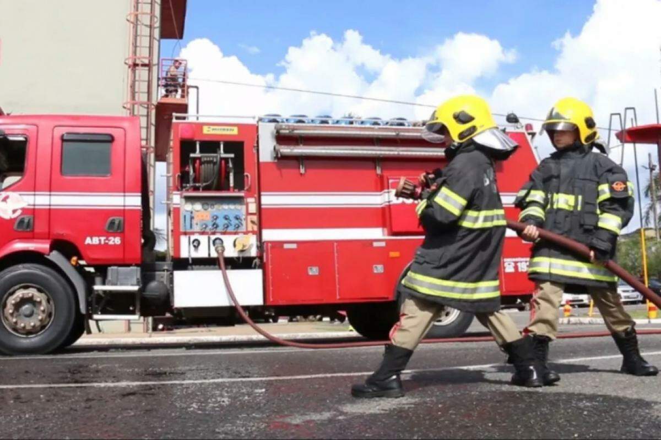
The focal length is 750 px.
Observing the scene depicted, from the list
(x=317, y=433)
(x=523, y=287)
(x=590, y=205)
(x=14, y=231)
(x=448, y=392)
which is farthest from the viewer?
(x=523, y=287)

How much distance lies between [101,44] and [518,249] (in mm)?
13055

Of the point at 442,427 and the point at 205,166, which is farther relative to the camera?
the point at 205,166

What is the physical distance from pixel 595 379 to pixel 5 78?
55.6 feet

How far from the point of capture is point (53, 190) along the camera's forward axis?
795 centimetres

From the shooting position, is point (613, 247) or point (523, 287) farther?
point (523, 287)

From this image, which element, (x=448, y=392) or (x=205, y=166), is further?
(x=205, y=166)

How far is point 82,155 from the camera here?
8.10 meters

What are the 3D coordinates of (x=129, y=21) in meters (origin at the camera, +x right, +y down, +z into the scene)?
(-4.95, -4.89, 18.44)

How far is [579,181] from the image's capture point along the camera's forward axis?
480 cm

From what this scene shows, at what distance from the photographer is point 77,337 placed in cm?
814

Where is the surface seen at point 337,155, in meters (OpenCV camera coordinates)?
(0.08, -0.79, 9.20)

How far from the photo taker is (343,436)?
3.02m

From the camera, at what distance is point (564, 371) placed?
5027 millimetres

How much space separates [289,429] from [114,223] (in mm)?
5415

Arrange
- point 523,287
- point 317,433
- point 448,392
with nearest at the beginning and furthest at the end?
point 317,433
point 448,392
point 523,287

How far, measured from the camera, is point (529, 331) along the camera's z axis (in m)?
4.65

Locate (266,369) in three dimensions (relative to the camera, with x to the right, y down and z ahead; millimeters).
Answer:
(-478, 1113, 5582)

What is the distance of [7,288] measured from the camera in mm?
7527

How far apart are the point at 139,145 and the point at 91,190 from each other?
71cm

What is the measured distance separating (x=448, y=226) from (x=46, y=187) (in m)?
5.33

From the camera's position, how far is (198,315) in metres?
8.49

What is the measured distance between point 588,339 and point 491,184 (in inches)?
178
